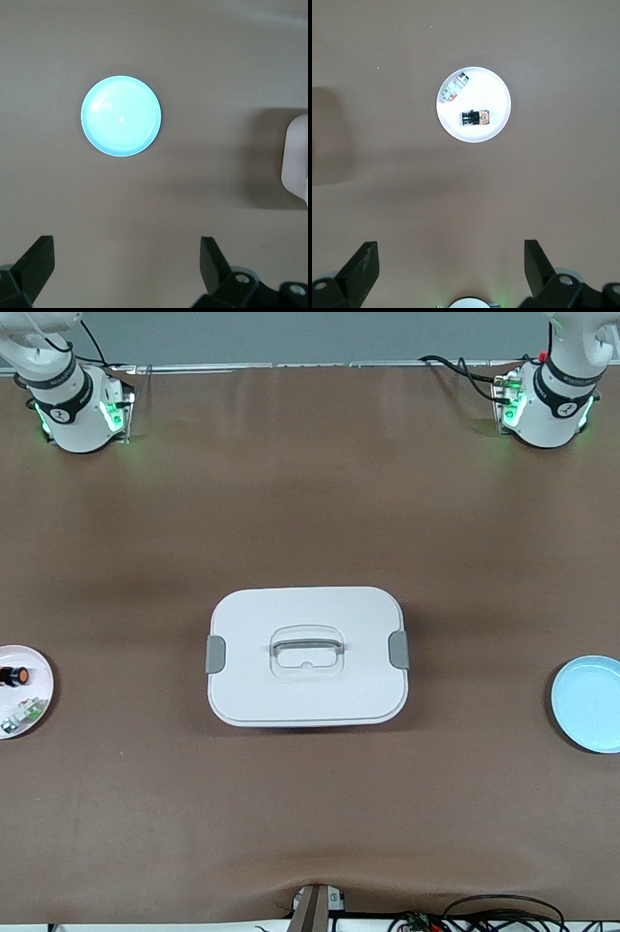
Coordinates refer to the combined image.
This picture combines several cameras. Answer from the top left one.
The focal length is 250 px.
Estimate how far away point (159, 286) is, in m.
0.67
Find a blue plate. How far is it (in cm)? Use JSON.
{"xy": [121, 116], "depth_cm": 59.1}
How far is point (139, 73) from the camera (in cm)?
58.7
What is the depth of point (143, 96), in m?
0.58
